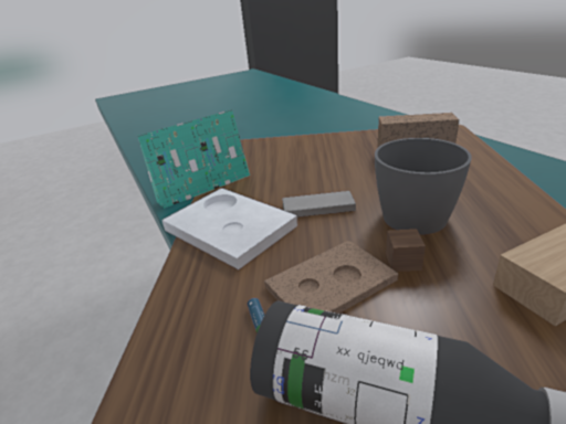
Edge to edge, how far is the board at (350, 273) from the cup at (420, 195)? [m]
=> around 0.053 meters
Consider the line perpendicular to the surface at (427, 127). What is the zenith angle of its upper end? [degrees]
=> around 89 degrees
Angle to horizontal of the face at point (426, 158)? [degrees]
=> around 83 degrees
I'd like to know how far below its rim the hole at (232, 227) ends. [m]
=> around 0.003 meters
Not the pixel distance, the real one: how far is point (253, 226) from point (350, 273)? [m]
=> around 0.117 meters
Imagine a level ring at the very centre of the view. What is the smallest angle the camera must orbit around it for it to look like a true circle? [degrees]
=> around 59 degrees
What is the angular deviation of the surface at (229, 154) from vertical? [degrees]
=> around 14 degrees
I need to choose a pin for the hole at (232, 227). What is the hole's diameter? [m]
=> around 0.022 meters
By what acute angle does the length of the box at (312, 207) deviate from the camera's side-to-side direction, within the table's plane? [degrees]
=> around 4 degrees
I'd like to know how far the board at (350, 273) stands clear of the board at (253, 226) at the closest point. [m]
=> around 0.039 meters
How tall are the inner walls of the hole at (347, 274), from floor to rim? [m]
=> around 0.005 meters
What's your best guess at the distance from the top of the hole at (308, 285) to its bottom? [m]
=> around 0.004 meters
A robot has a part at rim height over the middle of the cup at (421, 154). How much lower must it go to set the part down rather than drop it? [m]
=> around 0.072 meters
